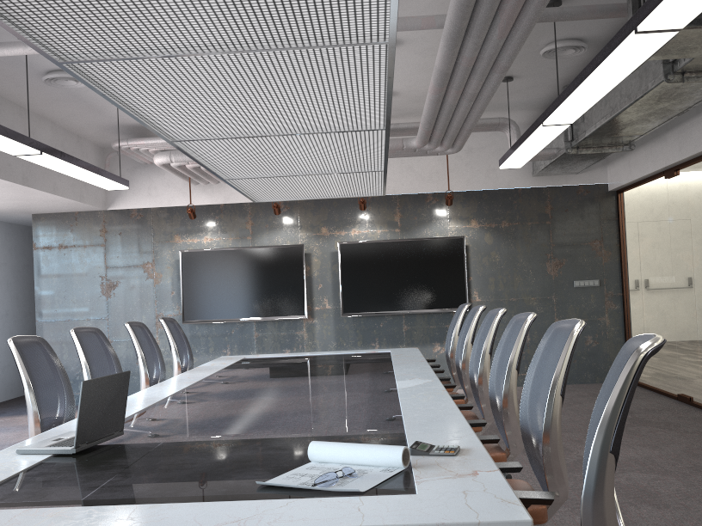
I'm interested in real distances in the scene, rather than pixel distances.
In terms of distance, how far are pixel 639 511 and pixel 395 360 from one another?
2.30 meters

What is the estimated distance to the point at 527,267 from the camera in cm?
977

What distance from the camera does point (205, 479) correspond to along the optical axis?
95.6 inches

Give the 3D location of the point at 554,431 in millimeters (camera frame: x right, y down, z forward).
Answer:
(773, 643, 2899)

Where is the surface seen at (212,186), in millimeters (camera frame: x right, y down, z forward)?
(-1814, -1004, 9958)

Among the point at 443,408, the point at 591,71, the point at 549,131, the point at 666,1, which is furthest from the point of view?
the point at 549,131

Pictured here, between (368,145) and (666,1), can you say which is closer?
(666,1)

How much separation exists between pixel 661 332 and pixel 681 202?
5.16 feet

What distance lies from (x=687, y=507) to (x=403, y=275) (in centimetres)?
563

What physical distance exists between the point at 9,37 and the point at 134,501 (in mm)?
4681

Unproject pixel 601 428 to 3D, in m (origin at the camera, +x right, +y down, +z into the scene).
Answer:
(0.63, 0.42, 1.92)

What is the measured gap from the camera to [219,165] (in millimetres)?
5725

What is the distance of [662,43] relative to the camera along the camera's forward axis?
12.2 ft

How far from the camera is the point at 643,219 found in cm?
891

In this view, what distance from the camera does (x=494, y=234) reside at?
32.2 feet

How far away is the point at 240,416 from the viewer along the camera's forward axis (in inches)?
144

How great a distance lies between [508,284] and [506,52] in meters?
5.20

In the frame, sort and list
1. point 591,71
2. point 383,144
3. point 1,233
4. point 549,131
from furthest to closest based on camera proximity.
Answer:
1. point 1,233
2. point 549,131
3. point 383,144
4. point 591,71

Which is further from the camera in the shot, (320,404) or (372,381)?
(372,381)

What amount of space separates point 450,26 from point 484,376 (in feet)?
6.99

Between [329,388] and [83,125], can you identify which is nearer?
[329,388]

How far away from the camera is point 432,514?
1926 mm

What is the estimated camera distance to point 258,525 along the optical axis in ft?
6.23
